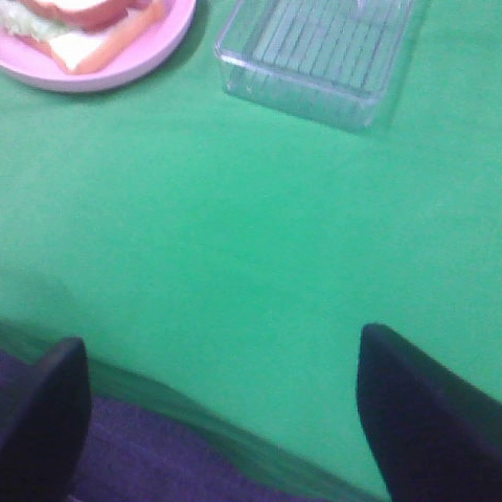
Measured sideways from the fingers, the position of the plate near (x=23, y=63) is 0.150 m to the left.
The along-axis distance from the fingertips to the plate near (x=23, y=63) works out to 0.362 m.
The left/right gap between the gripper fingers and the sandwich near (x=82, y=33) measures 0.100 m to the left.
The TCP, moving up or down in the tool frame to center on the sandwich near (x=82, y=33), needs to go 0.071 m up.
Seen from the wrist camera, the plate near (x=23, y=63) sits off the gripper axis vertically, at 0.048 m up.
